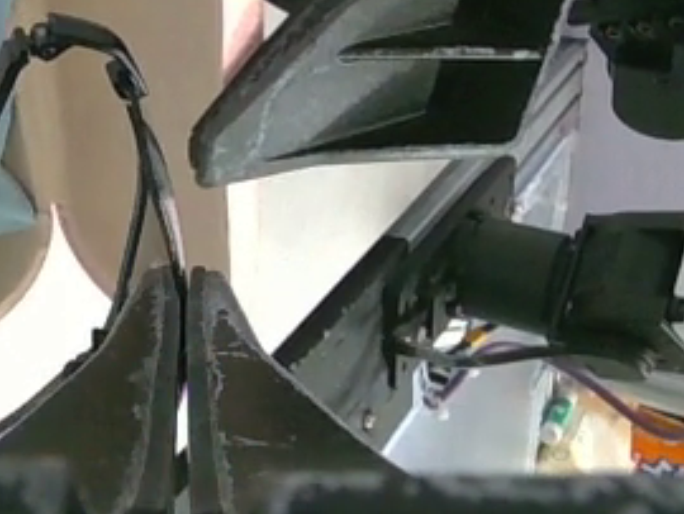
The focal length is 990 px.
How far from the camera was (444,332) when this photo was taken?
0.628 m

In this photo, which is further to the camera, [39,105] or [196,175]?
[39,105]

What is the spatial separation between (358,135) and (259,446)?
131mm

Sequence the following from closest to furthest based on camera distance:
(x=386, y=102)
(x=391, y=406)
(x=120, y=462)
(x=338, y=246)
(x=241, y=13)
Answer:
1. (x=120, y=462)
2. (x=241, y=13)
3. (x=386, y=102)
4. (x=338, y=246)
5. (x=391, y=406)

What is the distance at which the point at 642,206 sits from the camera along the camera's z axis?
2.927 ft

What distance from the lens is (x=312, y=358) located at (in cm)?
47.5

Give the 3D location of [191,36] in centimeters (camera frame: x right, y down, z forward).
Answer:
(-2.9, -4.2, 18.4)

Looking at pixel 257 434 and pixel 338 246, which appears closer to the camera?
pixel 257 434

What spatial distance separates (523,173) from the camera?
0.743 m

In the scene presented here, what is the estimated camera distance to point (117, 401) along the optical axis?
92 millimetres

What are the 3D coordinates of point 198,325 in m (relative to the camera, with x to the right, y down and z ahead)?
(-0.017, 0.008, 0.116)

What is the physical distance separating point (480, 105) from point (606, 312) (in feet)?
1.163

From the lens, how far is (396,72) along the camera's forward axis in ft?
0.671

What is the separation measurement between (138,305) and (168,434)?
0.040 metres

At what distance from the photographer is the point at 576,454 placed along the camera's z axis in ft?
3.546

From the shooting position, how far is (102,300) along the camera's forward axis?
318 millimetres

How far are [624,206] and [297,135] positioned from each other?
0.748 m

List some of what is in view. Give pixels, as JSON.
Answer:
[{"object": "dark wire sunglasses", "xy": [57, 31]}]
